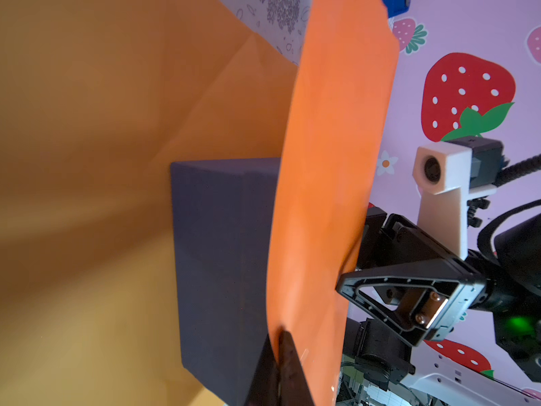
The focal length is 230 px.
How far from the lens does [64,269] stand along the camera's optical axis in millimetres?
90

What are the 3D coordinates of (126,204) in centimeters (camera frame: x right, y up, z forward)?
(-6.5, -0.1, 10.5)

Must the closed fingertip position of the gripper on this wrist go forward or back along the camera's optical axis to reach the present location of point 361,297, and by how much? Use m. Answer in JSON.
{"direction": "forward", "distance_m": 0.071}

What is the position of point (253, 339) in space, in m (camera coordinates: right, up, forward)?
(-0.008, -0.060, 0.104)

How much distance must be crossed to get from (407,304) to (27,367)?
215mm

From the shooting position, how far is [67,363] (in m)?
0.10

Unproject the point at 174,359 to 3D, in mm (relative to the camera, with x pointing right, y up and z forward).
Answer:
(-61, -94, 144)

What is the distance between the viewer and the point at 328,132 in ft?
0.26

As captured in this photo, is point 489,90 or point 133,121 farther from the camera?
point 489,90

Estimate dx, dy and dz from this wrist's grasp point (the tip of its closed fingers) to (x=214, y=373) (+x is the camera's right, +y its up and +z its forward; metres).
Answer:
(-0.035, -0.036, 0.035)

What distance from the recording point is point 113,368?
112mm

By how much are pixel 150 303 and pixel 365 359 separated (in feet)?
1.33

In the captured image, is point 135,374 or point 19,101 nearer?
point 19,101

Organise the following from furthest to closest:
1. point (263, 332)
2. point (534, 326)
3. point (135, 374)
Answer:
point (534, 326)
point (135, 374)
point (263, 332)

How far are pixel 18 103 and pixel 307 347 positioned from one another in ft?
0.49

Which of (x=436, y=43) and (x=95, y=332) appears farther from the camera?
(x=436, y=43)

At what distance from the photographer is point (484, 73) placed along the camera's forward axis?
0.49 meters

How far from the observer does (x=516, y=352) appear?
7.75 inches

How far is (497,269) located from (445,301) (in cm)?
9.2

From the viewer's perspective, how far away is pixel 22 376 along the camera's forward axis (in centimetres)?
8.4

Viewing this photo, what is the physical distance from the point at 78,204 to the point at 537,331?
0.34 m

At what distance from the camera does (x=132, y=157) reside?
0.342 feet

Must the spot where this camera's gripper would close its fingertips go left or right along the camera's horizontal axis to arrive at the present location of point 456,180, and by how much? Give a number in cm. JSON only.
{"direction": "right", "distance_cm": 13.2}

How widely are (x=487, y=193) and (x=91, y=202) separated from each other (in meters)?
0.25

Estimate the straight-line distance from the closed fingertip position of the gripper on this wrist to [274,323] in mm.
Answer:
14

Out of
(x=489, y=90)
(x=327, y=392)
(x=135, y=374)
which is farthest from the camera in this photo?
(x=489, y=90)

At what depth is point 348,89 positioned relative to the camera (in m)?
0.08
